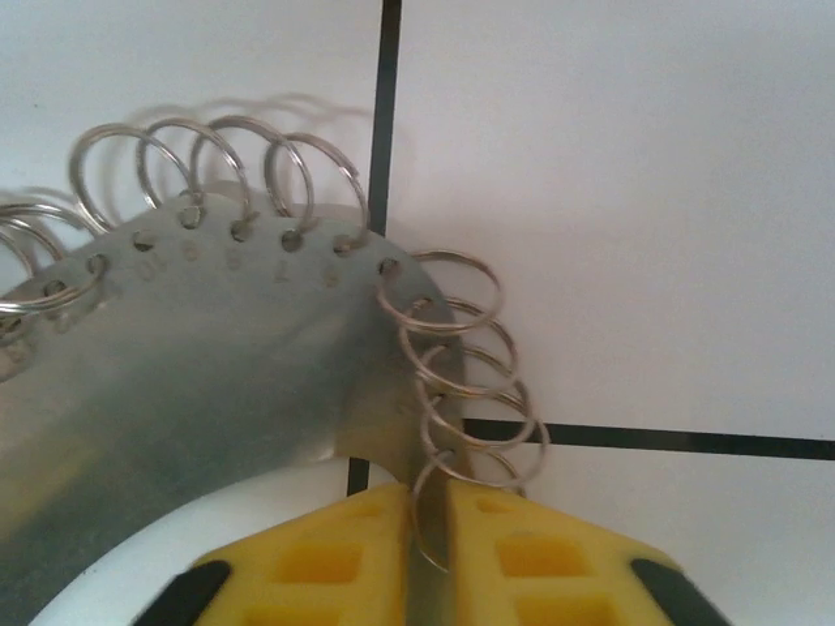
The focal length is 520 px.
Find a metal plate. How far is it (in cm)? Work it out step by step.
Position in the image: (222, 361)
Edges: (134, 221), (231, 482)
Span in the image = √((231 - 134)² + (482 - 221)²) = 278 px
Actual span ≈ 5.3 cm
Depth = focal length × actual span / span in the image = 520 × 5.3 / 278 = 9.9 cm
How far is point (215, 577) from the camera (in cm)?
6.1
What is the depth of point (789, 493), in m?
0.102
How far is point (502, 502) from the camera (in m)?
0.080
